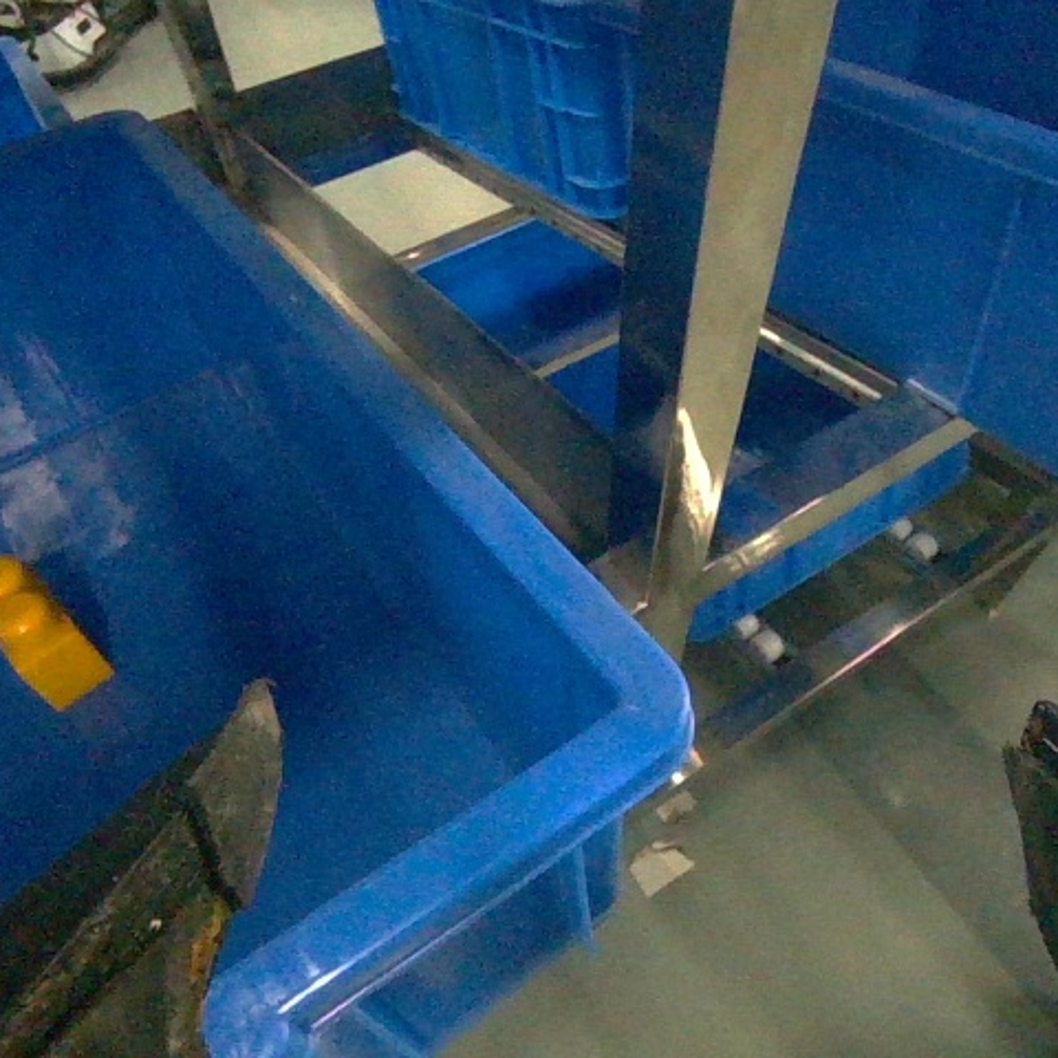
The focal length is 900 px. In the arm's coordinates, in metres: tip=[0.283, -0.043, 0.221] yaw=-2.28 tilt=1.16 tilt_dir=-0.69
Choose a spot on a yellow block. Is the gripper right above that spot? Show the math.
Yellow block: at (51, 655)
Where the gripper would land: (639, 1055)
Offset right in the image ~ -0.260 m
Offset up in the image ~ 0.166 m
Image right, in the arm's axes = (cos(yaw), sin(yaw)) = (cos(-2.28), sin(-2.28)) = (-0.651, -0.759)
Image up, in the arm's axes = (-sin(yaw), cos(yaw)) = (0.759, -0.651)
Move = offset right * image right + offset up * image up = -0.260 * (-0.651, -0.759) + 0.166 * (0.759, -0.651) = (0.295, 0.089) m
New position = tip + move = (0.283, -0.043) + (0.295, 0.089) = (0.578, 0.046) m
Distance to move = sqrt(0.295**2 + 0.089**2) = 0.308 m
Lined up (within 0.02 m)? 0.308 >= 0.02, so no
